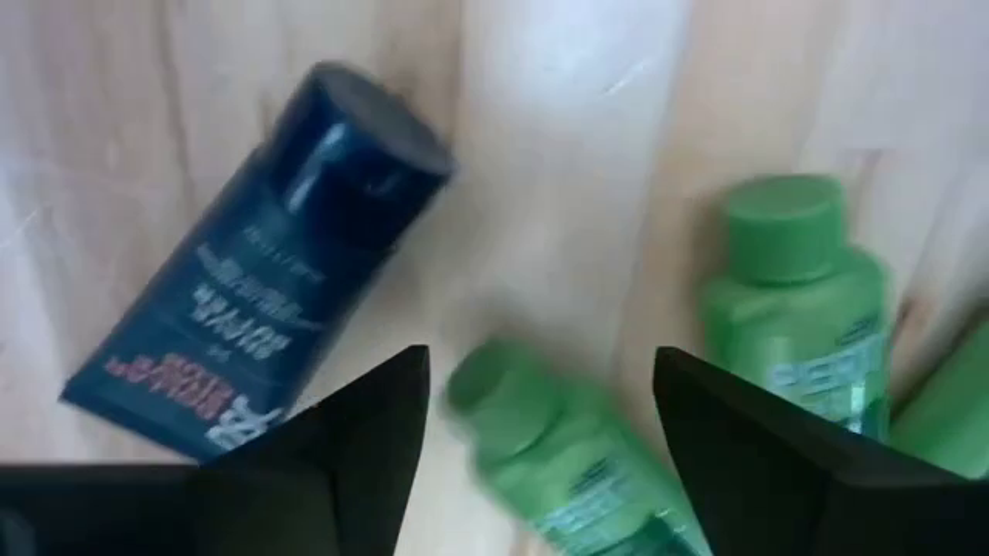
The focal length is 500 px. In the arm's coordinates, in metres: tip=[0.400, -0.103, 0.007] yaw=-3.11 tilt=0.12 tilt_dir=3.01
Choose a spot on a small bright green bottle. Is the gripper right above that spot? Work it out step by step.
Small bright green bottle: pixel (564, 450)
Where the gripper would land: (538, 350)
Offset right in the picture ≈ 0.004 m
Offset up in the picture ≈ -0.020 m
Picture right, in the arm's axes = (cos(yaw), sin(yaw)) = (cos(-3.11), sin(-3.11)) = (-1.000, -0.032)
Picture up, in the arm's axes = (-sin(yaw), cos(yaw)) = (0.032, -1.000)
Move = offset right × picture right + offset up × picture up = 0.004 × (-1.000, -0.032) + (-0.020) × (0.032, -1.000) = (-0.005, 0.020) m
Target = tip + move = (0.400, -0.103) + (-0.005, 0.020) = (0.395, -0.083) m
Distance to move = √((-0.005)² + 0.020²) = 0.021 m
Lined up (within 0.02 m)? 0.021 ≥ 0.02, so no
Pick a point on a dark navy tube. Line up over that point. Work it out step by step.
Dark navy tube: pixel (255, 326)
Where the gripper would land: (538, 350)
Offset right in the picture ≈ -0.057 m
Offset up in the picture ≈ 0.016 m
Picture right, in the arm's axes = (cos(yaw), sin(yaw)) = (cos(-3.11), sin(-3.11)) = (-1.000, -0.032)
Picture up, in the arm's axes = (-sin(yaw), cos(yaw)) = (0.032, -1.000)
Move = offset right × picture right + offset up × picture up = -0.057 × (-1.000, -0.032) + 0.016 × (0.032, -1.000) = (0.058, -0.014) m
Target = tip + move = (0.400, -0.103) + (0.058, -0.014) = (0.458, -0.117) m
Distance to move = √(0.058² + (-0.014)²) = 0.060 m
Lined up before moving (within 0.02 m)? 0.060 ≥ 0.02, so no
